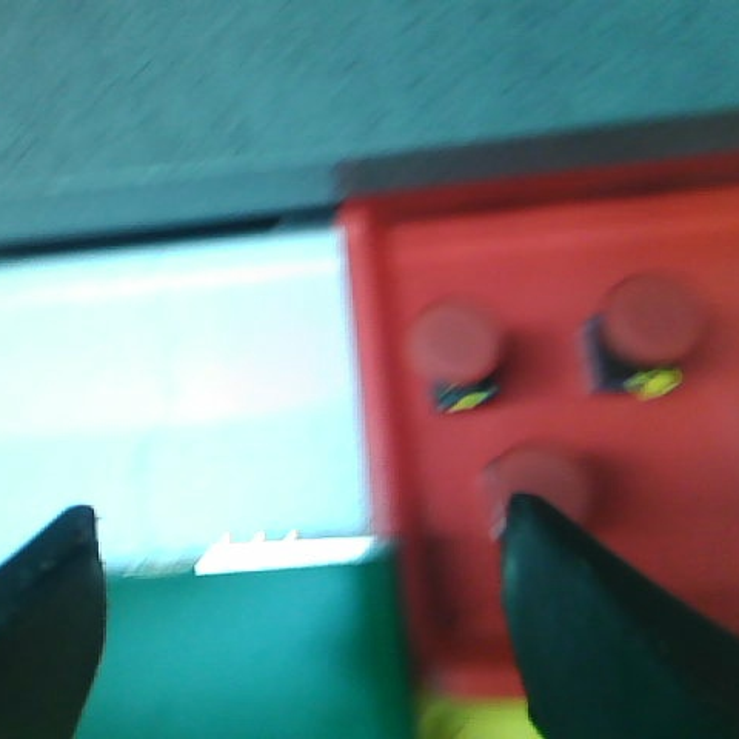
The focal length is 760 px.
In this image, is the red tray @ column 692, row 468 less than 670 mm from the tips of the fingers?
Yep

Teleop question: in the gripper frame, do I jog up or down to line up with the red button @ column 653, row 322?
Down

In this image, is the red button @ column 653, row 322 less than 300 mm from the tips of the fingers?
Yep

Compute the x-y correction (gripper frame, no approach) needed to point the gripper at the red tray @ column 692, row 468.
Right: 172 mm, then down: 99 mm

